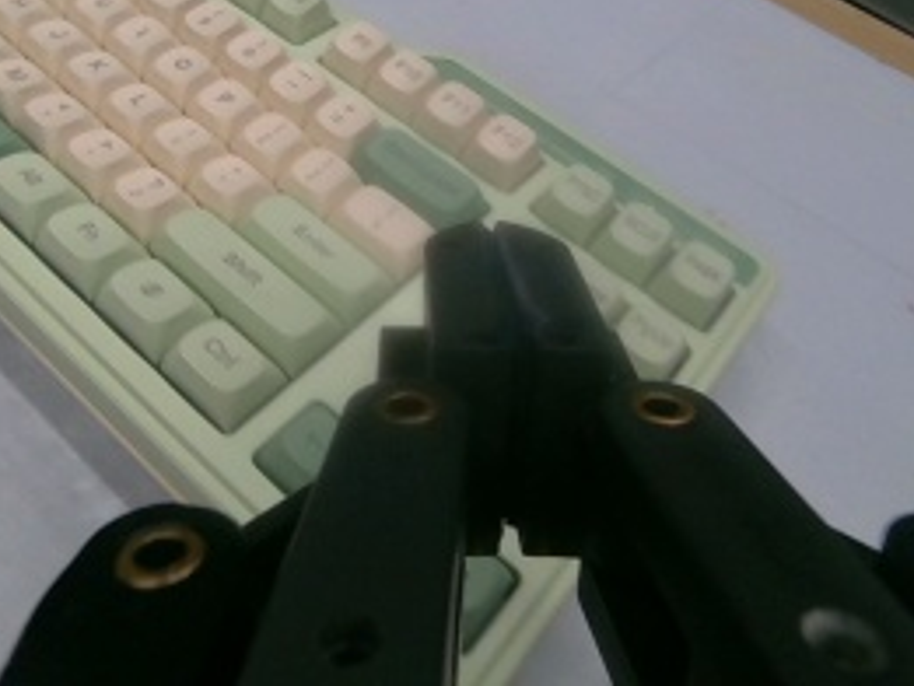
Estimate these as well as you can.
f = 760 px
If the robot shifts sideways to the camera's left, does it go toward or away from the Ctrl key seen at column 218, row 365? Toward.
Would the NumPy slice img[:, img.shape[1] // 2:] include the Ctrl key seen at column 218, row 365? No.
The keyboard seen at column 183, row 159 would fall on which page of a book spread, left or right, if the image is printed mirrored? Right.
